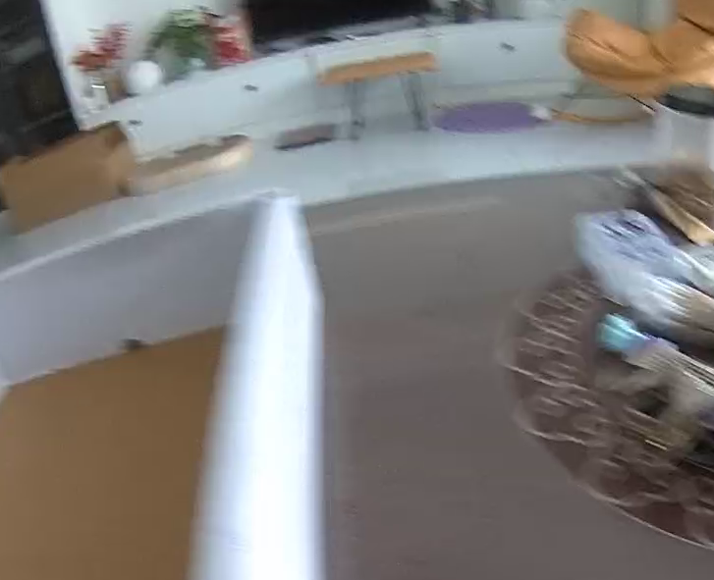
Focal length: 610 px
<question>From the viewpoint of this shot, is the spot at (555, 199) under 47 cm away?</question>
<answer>No</answer>
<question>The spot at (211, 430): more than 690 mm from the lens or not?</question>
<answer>No</answer>
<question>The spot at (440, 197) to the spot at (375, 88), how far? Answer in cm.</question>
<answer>About 228.0 cm</answer>
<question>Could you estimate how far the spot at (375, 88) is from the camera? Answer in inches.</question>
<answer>About 108.3 in</answer>
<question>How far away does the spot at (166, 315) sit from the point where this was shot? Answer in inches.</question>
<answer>About 18.8 in</answer>
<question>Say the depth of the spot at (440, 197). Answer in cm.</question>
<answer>About 63.7 cm</answer>
